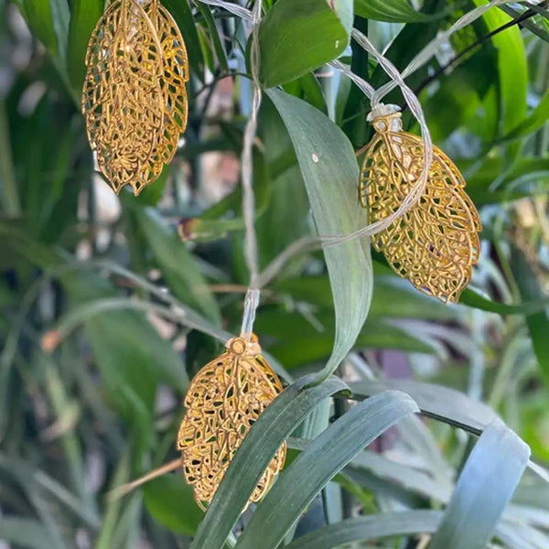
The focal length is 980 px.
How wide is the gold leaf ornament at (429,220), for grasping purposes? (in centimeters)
3
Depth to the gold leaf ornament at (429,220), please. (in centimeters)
31
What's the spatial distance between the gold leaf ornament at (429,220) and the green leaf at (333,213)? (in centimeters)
3
